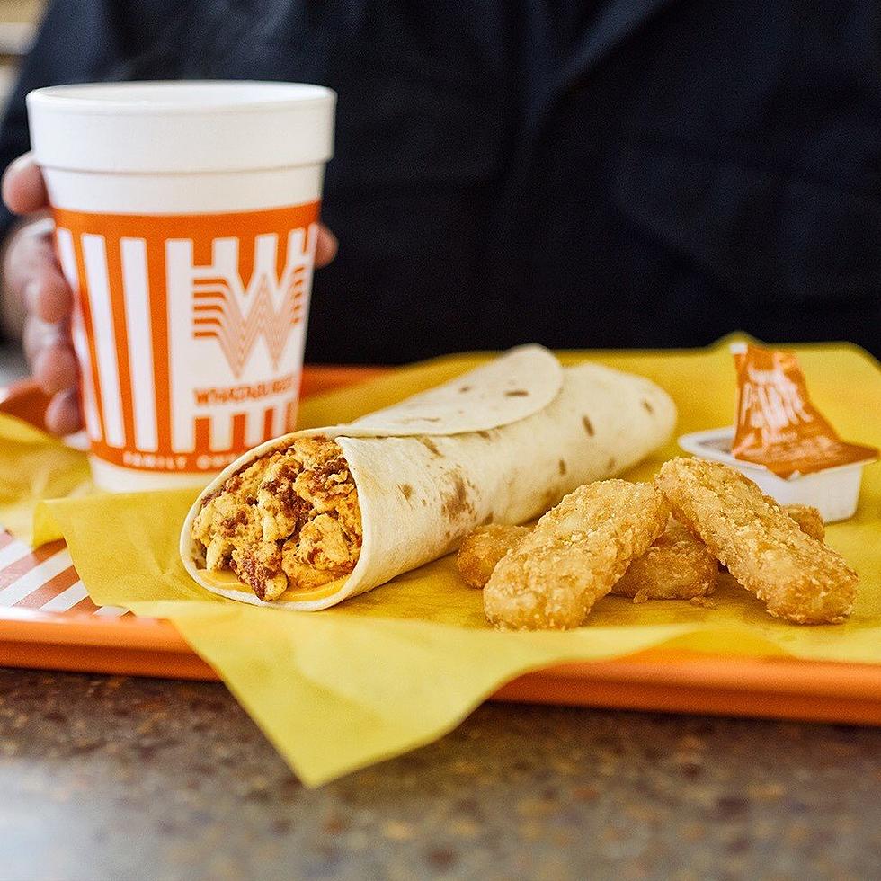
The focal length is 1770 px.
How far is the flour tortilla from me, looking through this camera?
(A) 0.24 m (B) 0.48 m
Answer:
(B) 0.48 m
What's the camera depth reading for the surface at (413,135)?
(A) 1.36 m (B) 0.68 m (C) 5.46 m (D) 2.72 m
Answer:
(B) 0.68 m
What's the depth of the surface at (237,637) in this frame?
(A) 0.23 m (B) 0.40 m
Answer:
(B) 0.40 m
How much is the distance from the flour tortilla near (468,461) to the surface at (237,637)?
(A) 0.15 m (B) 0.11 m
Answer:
(B) 0.11 m
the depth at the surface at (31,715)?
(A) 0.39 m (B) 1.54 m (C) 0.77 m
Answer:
(A) 0.39 m
